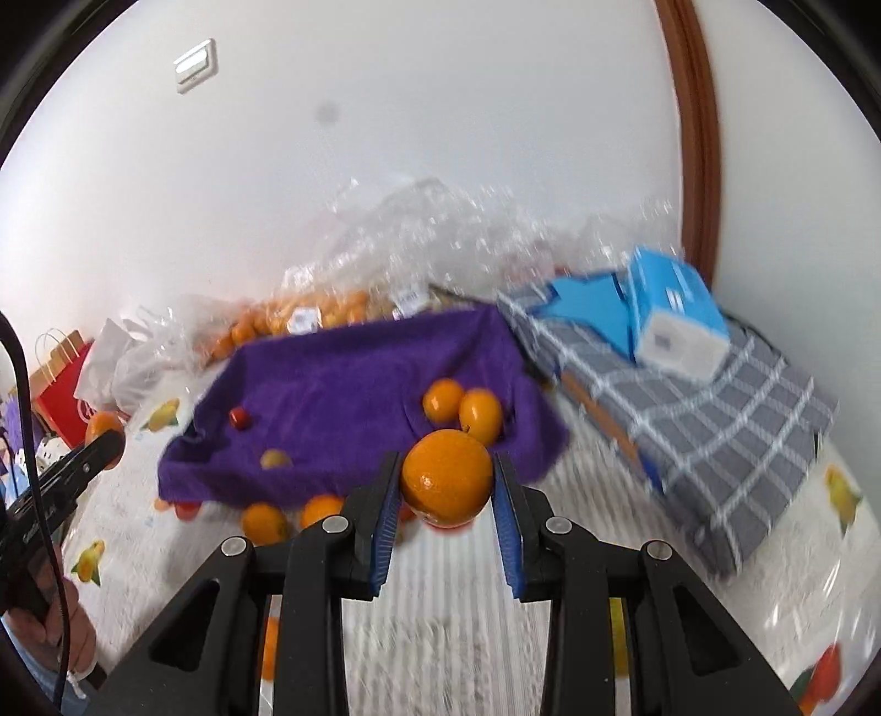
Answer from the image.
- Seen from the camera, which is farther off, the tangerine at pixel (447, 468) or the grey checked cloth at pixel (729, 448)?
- Comparing the grey checked cloth at pixel (729, 448) and the tangerine at pixel (447, 468), the more distant object is the grey checked cloth.
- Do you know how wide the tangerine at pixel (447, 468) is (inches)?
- The tangerine at pixel (447, 468) is approximately 1.2 inches in width.
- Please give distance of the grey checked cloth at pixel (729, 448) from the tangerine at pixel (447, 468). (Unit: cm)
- The real-world distance between the grey checked cloth at pixel (729, 448) and the tangerine at pixel (447, 468) is approximately 22.8 centimeters.
